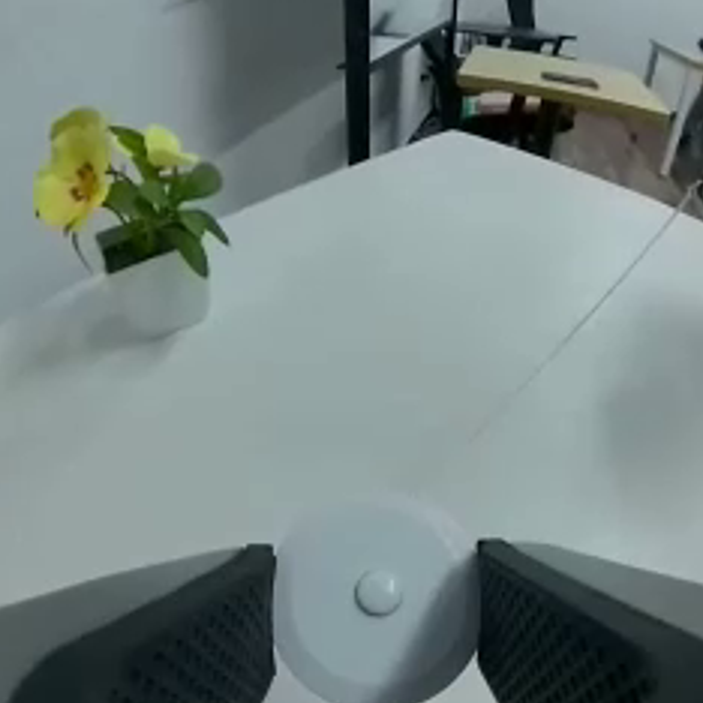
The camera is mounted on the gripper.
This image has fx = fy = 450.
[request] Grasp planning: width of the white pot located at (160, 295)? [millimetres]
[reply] 62 mm.
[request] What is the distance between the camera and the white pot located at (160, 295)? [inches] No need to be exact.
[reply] 11 in.
